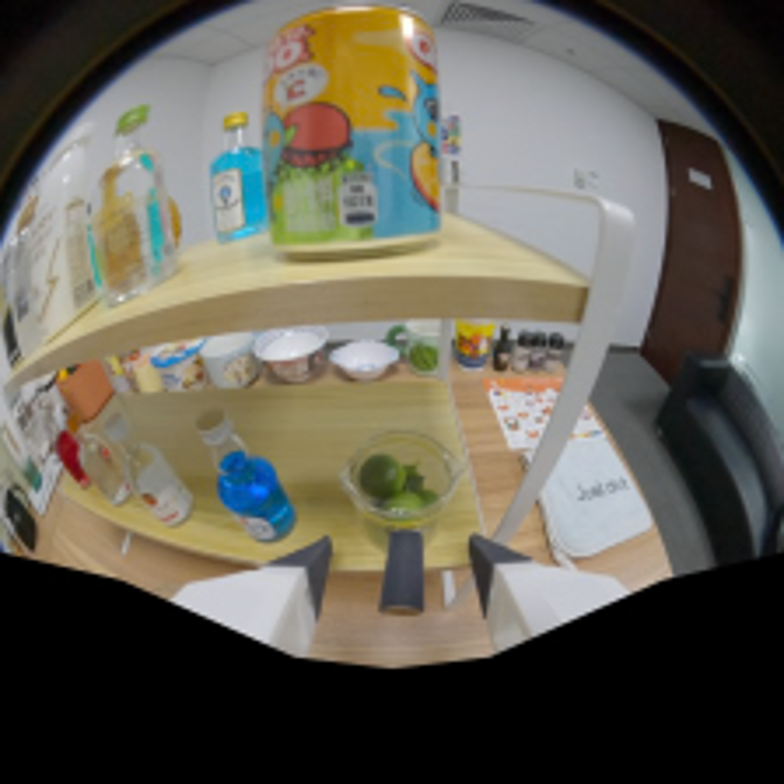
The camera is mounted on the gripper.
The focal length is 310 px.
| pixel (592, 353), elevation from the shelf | 6.0 inches |
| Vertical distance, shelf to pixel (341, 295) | 6.5 inches |
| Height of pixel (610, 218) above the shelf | 7.4 inches |
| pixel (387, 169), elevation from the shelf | 7.6 inches |
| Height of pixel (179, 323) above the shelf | 6.4 inches |
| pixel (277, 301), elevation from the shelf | 6.5 inches |
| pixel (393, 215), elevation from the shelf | 7.1 inches |
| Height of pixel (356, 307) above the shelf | 6.4 inches |
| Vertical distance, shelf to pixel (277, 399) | 0.0 inches |
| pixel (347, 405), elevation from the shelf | 0.0 inches |
